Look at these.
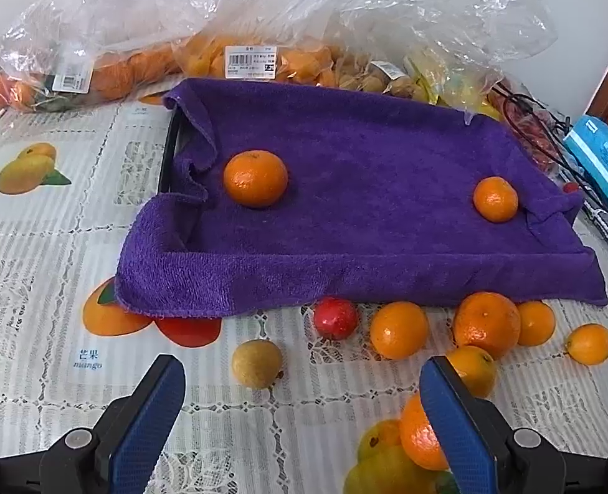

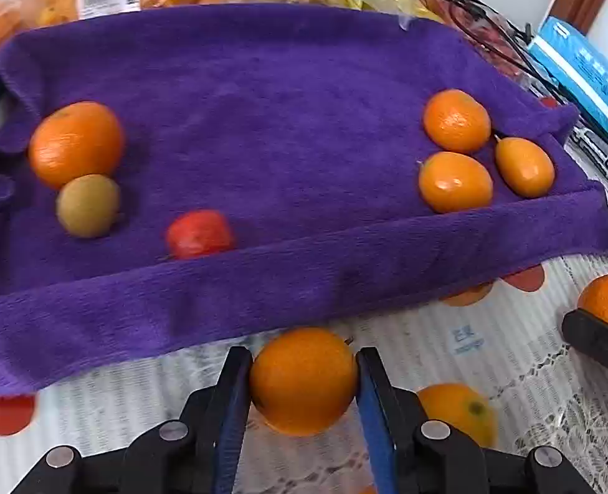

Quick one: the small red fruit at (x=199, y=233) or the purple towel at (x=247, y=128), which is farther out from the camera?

purple towel

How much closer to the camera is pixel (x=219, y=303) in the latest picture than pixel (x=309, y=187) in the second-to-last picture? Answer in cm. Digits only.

17.7

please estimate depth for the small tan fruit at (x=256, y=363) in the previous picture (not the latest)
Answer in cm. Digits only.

17.6

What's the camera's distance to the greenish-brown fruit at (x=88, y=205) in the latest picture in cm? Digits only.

12.5

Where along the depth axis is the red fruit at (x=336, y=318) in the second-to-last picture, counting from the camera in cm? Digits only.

19.9

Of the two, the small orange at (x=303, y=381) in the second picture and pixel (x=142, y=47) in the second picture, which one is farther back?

pixel (x=142, y=47) in the second picture

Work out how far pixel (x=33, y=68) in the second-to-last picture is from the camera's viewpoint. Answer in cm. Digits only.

25.8

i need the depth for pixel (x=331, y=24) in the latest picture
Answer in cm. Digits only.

25.2

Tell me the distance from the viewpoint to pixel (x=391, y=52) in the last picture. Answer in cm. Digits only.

27.3

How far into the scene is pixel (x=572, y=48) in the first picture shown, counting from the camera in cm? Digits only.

47.6

